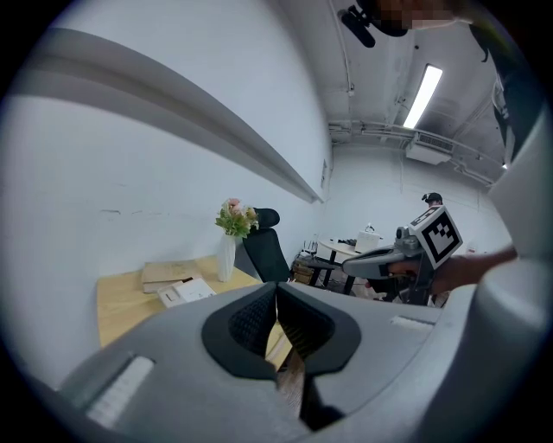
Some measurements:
<question>Range to the spot at x=366, y=159? I need it in centimeters. Return JSON.</question>
<answer>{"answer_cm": 286}</answer>
<question>If you stretched a string from the spot at x=345, y=184 straight to the spot at x=215, y=147, how long would it be? I need it in centimeters. Return JSON.</question>
<answer>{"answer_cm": 327}</answer>
<question>Quick one: the spot at x=236, y=318 or the spot at x=384, y=231, which is farther out from the camera? Return JSON.</question>
<answer>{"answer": "spot at x=384, y=231"}</answer>
<question>how far between the spot at x=297, y=217 and the spot at x=384, y=231
I need it in centimeters. Return JSON.</question>
<answer>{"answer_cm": 248}</answer>
<question>Is the spot at x=297, y=217 less than 390 cm from the camera? Return JSON.</question>
<answer>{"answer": true}</answer>
<question>If I drew a straight line from the spot at x=366, y=159 to the spot at x=236, y=318, how long would it be? I need it in centimeters. Return JSON.</question>
<answer>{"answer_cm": 403}</answer>
<question>Need depth of the spot at x=325, y=210 from the camera. I need it in centimeters. Return JSON.</question>
<answer>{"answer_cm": 326}</answer>
<question>How far off is the spot at x=215, y=147 from whoever took this picture? I need it in centimeters. Return JSON.</question>
<answer>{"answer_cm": 62}</answer>
